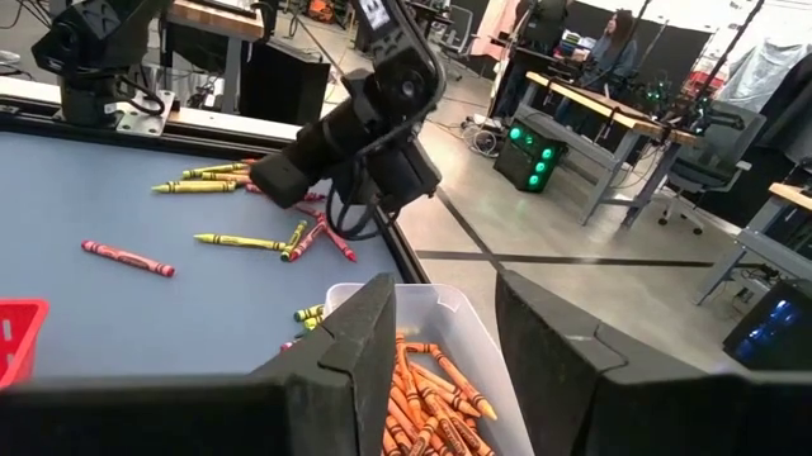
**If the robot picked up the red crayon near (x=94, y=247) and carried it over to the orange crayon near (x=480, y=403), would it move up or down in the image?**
down

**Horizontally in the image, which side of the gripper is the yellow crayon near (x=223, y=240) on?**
left

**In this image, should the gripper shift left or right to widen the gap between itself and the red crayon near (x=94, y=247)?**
right

